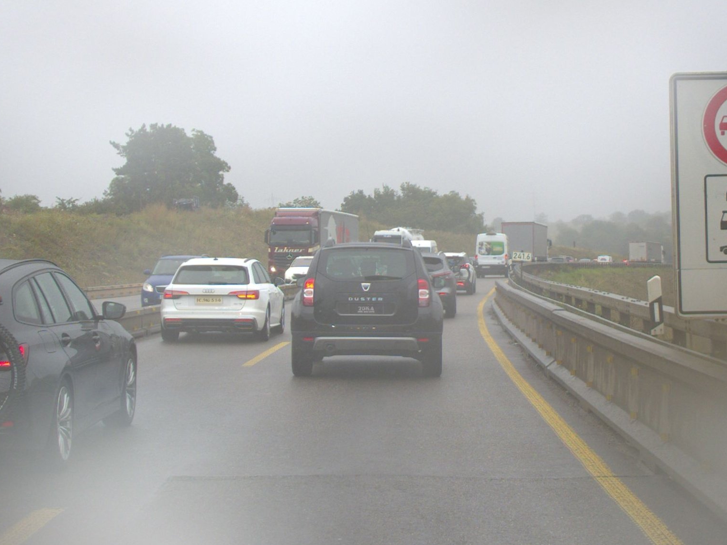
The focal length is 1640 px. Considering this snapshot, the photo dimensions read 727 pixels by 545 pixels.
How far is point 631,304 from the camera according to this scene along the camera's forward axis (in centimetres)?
1361

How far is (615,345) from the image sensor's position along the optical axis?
44.5 ft

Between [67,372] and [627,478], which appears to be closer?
[67,372]

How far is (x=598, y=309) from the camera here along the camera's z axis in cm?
1366

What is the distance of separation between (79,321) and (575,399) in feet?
18.1

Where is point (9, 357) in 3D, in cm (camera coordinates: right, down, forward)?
(-201, 48, 929)

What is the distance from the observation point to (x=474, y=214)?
1374 cm

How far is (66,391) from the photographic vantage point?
9.31 meters

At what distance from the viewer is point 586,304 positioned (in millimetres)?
13659

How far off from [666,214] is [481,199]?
5.03 ft

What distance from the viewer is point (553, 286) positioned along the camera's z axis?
13.7 m

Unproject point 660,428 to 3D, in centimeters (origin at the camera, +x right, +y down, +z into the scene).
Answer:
(243, 127, 1344)

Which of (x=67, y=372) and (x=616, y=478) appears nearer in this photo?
(x=67, y=372)

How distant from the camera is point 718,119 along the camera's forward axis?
13390 mm

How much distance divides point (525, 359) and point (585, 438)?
2.66 ft

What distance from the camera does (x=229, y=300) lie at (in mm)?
26464

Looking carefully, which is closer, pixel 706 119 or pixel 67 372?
pixel 67 372

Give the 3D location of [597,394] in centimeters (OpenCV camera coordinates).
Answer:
(194, 100, 1360)

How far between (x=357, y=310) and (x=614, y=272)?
214 inches

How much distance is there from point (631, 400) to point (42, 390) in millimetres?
5732

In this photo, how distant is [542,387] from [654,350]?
3.20 ft
